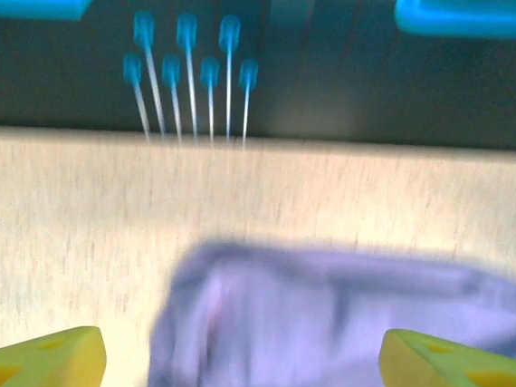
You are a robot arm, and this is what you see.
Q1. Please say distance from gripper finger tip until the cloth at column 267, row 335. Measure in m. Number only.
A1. 0.210

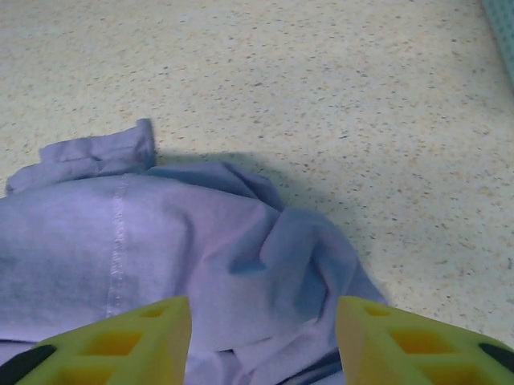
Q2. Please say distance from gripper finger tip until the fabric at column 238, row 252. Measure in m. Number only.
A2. 0.096

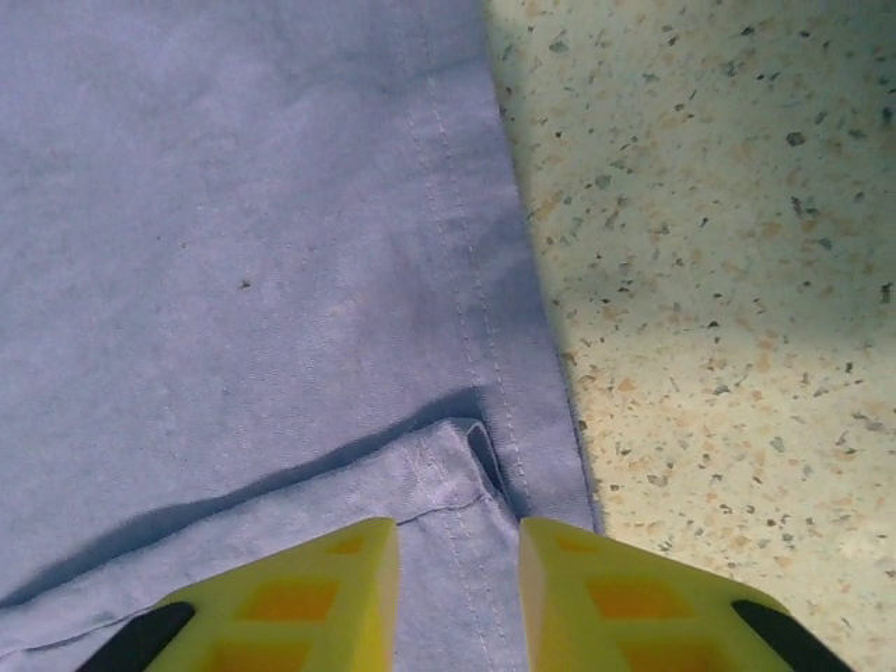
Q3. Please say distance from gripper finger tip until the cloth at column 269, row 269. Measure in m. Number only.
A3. 0.098

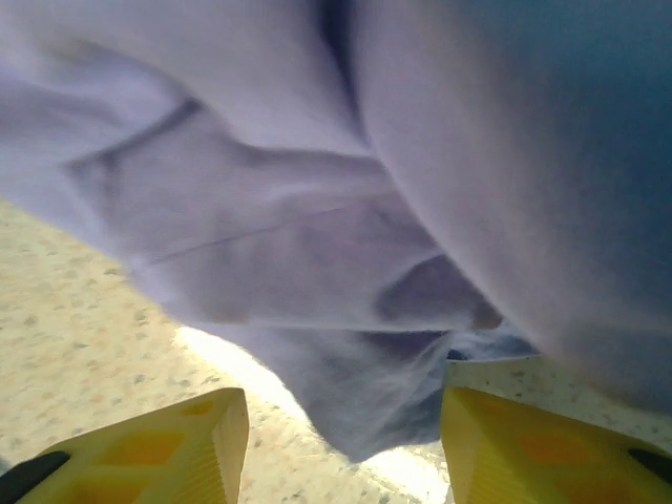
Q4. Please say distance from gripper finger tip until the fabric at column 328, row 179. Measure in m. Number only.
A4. 0.051

